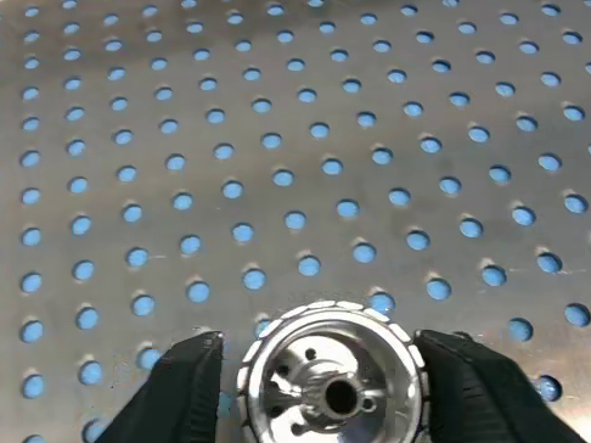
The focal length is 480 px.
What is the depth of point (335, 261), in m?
0.138
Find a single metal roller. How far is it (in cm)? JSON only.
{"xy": [333, 399], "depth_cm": 9.3}
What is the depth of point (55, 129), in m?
0.171
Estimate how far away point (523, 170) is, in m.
0.147
